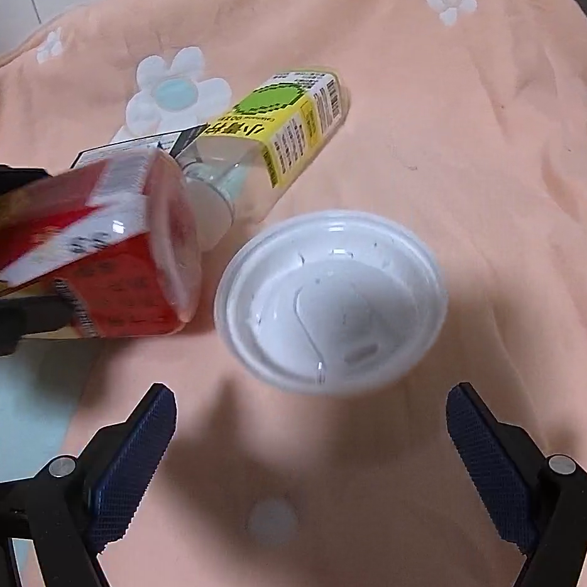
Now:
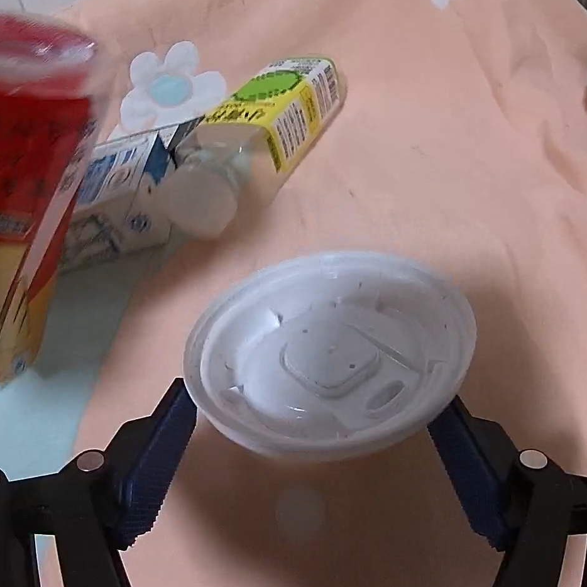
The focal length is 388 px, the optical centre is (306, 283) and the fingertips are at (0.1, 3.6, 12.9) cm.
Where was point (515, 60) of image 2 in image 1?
[519, 81]
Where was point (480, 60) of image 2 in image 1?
[484, 80]
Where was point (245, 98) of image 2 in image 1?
[246, 112]
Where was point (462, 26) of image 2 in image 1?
[468, 44]
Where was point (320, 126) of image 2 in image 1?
[320, 140]
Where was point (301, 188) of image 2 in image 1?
[297, 200]
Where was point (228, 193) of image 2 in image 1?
[223, 207]
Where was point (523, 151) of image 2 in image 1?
[520, 174]
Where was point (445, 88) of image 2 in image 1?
[448, 107]
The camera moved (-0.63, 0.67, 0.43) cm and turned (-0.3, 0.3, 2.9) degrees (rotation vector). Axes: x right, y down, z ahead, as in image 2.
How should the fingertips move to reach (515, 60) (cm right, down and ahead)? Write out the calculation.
Same point in image 1: (519, 81)
Lens distortion: too large to triangulate
Depth by eye: about 21.2 cm
Right of the camera: about 14.8 cm
Down from the camera: about -15.8 cm
Offset = (right, down, depth) - fingertips = (14.8, -15.8, 21.2) - (0.1, 3.6, 12.9) = (14.7, -19.4, 8.3) cm
Between the fingers? no
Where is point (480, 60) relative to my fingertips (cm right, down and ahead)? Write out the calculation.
Same point in image 1: (484, 80)
Lens distortion: too large to triangulate
Depth by eye: about 22.2 cm
Right of the camera: about 12.4 cm
Down from the camera: about -15.9 cm
Offset = (right, down, depth) - fingertips = (12.4, -15.9, 22.2) - (0.1, 3.6, 12.9) = (12.3, -19.5, 9.3) cm
Between the fingers? no
